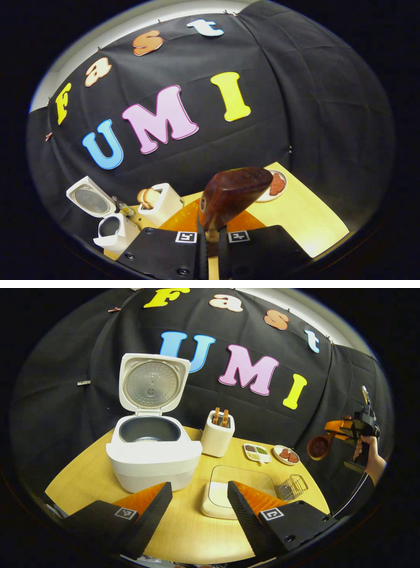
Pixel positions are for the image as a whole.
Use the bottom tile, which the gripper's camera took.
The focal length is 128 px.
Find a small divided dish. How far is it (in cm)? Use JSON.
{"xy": [256, 452], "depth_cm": 64.7}
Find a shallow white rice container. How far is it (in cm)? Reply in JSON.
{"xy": [217, 495], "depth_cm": 35.1}
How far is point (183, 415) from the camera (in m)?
0.81
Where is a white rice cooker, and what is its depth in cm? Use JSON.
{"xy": [153, 459], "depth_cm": 23.5}
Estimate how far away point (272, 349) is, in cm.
58.9
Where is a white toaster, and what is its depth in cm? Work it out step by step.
Pixel: (217, 436)
Opposite edges: (203, 428), (232, 437)
Apparent span = √((232 - 203)² + (437 - 428)²) = 30 px
Actual span ≈ 12.6 cm
Depth = focal length × actual span / apparent span = 128 × 12.6 / 30 = 53.8 cm
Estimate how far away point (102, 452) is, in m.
0.41
